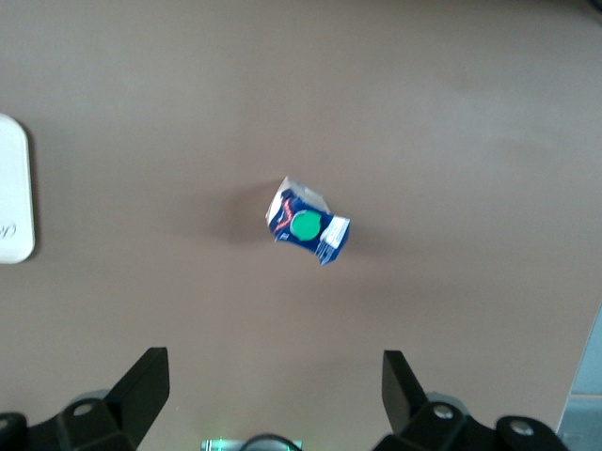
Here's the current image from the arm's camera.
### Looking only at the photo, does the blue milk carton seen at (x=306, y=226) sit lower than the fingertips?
No.

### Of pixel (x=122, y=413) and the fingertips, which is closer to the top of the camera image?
The fingertips are nearer the top of the camera image than pixel (x=122, y=413).

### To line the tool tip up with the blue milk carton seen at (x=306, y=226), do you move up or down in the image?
Needs to go up.

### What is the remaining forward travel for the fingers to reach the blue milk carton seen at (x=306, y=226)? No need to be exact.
Approx. 27 cm.

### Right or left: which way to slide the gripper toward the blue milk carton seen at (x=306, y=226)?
Right!

